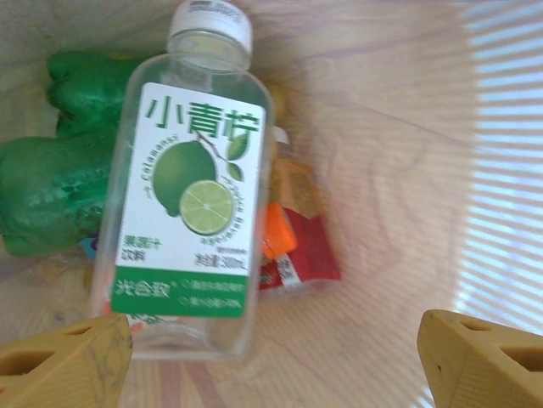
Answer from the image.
The camera depth at the crushed green bottle located at [51, 170] is 17.0 cm.
The camera depth at the lime label located at [191, 195] is 13.5 cm.
Of the spot at pixel [127, 243] and the spot at pixel [106, 342], the more distant from the viewpoint is the spot at pixel [127, 243].
The spot at pixel [167, 76] lies at roughly 13.6 cm from the camera.
Between the spot at pixel [441, 376] and the spot at pixel [324, 48], the one more in the foreground is the spot at pixel [441, 376].
The range from the camera to the spot at pixel [110, 241] is 12.6 cm.
